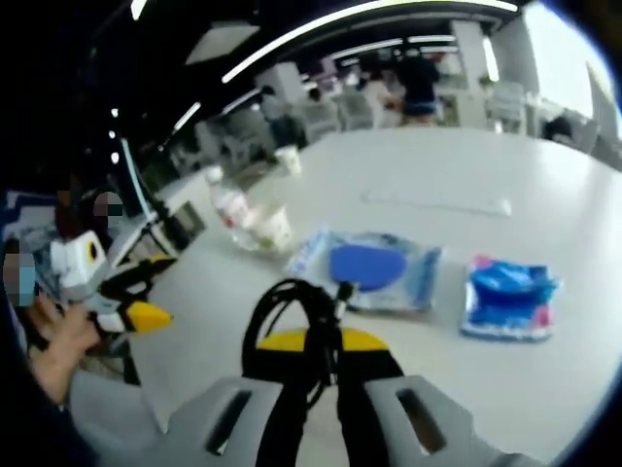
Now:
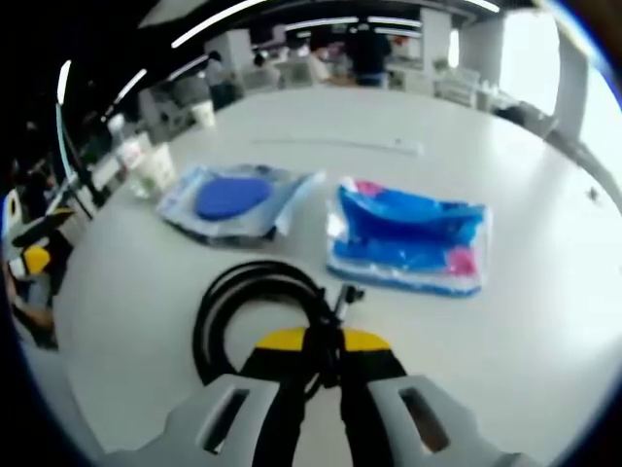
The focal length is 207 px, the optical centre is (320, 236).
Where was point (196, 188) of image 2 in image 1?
[323, 252]
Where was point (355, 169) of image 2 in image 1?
[463, 238]
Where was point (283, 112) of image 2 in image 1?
[373, 162]
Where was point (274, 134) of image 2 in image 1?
[378, 193]
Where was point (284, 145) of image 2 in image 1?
[394, 207]
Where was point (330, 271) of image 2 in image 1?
[463, 333]
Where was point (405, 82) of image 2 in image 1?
[457, 105]
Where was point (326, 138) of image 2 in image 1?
[430, 200]
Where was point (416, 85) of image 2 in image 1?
[468, 108]
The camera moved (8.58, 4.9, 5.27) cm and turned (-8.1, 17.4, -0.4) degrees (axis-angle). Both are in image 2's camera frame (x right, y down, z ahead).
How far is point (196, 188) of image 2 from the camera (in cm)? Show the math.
In image 1: (323, 252)
Lens distortion: too large to triangulate
Depth ≈ 25.5 cm
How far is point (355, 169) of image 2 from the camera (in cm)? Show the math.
In image 1: (463, 238)
Lens distortion: too large to triangulate
Depth ≈ 25.1 cm
